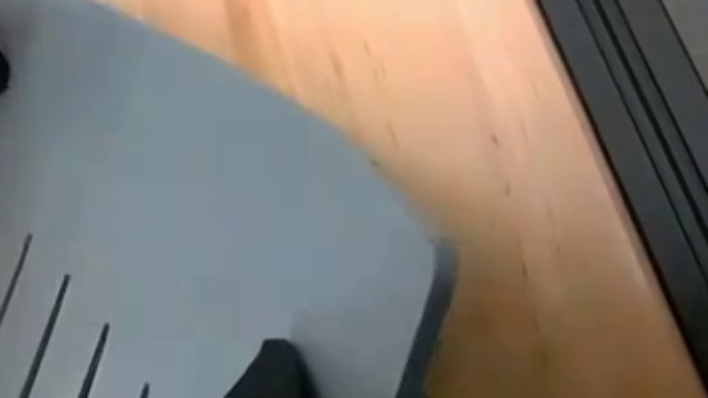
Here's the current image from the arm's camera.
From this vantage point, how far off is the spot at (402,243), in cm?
It's roughly 9.1 centimeters from the lens.
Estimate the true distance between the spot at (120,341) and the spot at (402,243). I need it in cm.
Close to 7.0 centimeters.
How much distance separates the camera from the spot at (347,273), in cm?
About 9.5 centimeters from the camera.
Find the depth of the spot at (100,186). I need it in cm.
It's about 14.2 centimeters away.
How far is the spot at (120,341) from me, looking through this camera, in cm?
12.7 centimeters from the camera.
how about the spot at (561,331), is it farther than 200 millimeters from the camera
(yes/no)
No
